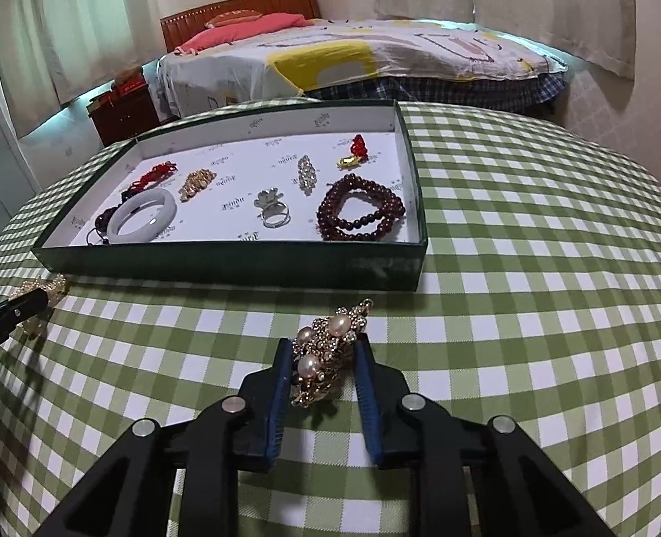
Prompt: Compute the depth of pixel column 235, row 289 in camera coordinates. I need it in centimeters. Leave out the unit.
Response: 16.6

Prompt: Who's closer to the camera, pixel column 148, row 464 or pixel column 189, row 341?
Response: pixel column 148, row 464

Prompt: Taking 20 cm as the threshold, is pixel column 498, row 406 beyond it from the camera? Write 1 for yes and 0 for no.
Response: 0

Prompt: How far away does pixel column 156, row 402 sit from the point where this was shot in centimeters? Leave out the unit.
Response: 12.1

Prompt: Pixel column 523, row 164 or pixel column 139, row 397: which one is farther away from the camera?
Response: pixel column 523, row 164

